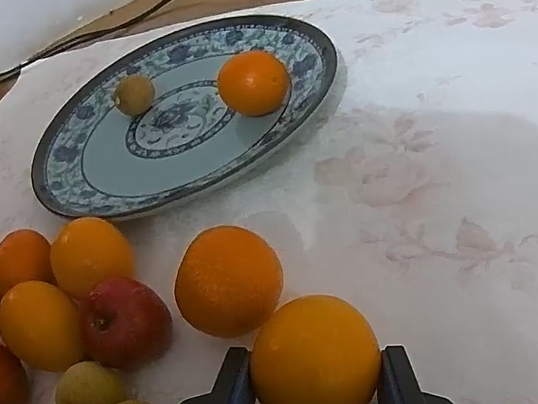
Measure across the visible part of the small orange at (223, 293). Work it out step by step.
True size ~ 3.4 cm
Opposite edges: (207, 333), (250, 230)
Apparent size = sqrt((250 - 207)**2 + (333 - 230)**2) = 112 px
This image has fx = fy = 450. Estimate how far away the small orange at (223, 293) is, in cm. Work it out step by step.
Distance from the camera = focal length * true size / apparent size = 450 * 3.4 / 112 = 13.7 cm
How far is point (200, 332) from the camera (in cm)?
15.2
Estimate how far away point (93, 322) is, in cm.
13.0
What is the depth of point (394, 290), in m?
0.149
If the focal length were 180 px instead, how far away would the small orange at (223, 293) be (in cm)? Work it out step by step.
Distance from the camera = focal length * true size / apparent size = 180 * 3.4 / 112 = 5.5 cm
